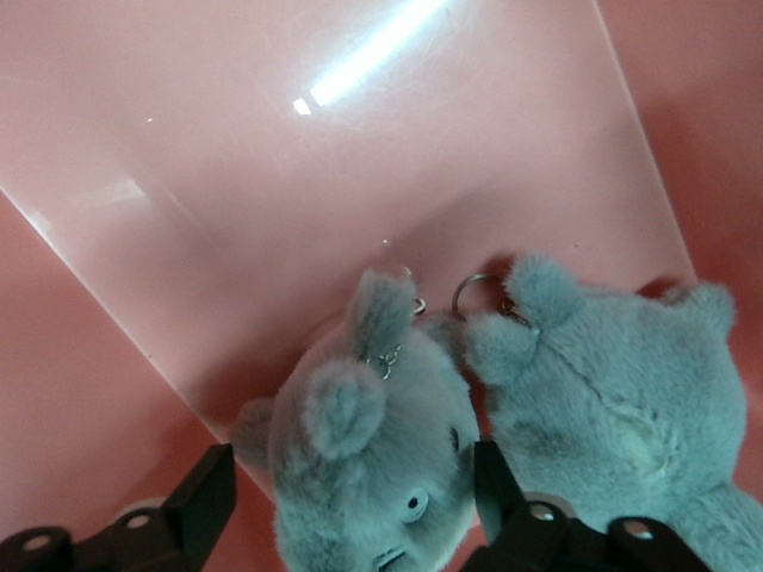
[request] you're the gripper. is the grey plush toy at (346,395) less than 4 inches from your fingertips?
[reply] Yes
